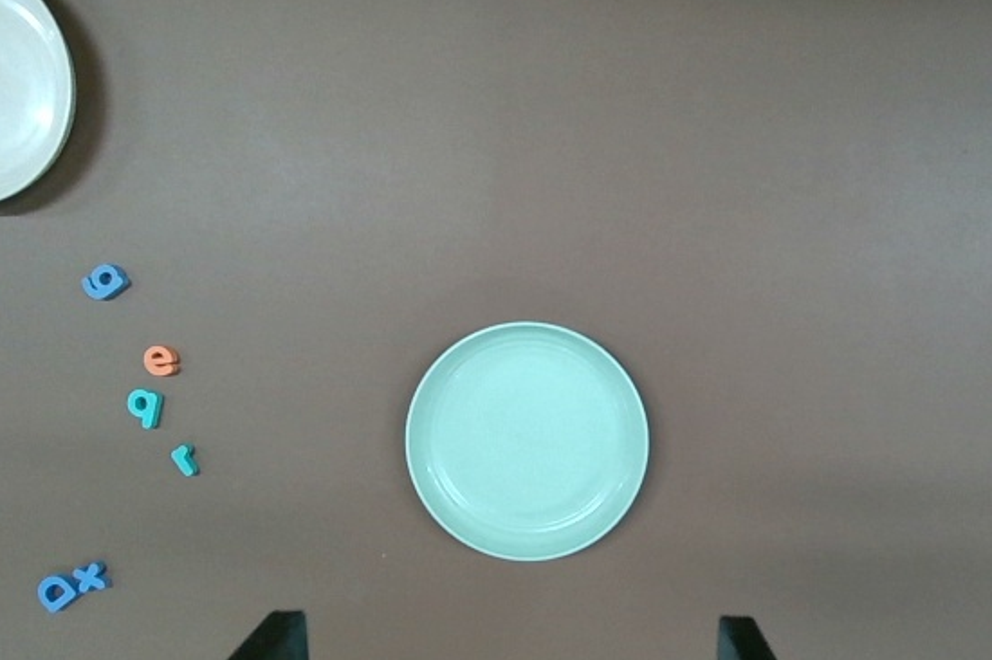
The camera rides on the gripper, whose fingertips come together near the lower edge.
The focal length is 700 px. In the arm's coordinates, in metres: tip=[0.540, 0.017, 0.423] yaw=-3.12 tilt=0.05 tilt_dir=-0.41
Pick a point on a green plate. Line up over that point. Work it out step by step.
Green plate: at (527, 433)
Where the gripper would land: (570, 400)
Gap right in the image ≈ -0.036 m
Gap up in the image ≈ -0.028 m
Image right, in the arm's axes = (cos(yaw), sin(yaw)) = (cos(-3.12), sin(-3.12)) = (-1.000, -0.022)
Image up, in the arm's axes = (-sin(yaw), cos(yaw)) = (0.022, -1.000)
Move = gap right * image right + gap up * image up = -0.036 * (-1.000, -0.022) + (-0.028) * (0.022, -1.000) = (0.035, 0.029) m
New position = tip + move = (0.540, 0.017) + (0.035, 0.029) = (0.575, 0.046) m
Length of the move = sqrt(0.035^2 + 0.029^2) = 0.045 m
Lined up before the move (within 0.02 m)? 0.045 >= 0.02, so no
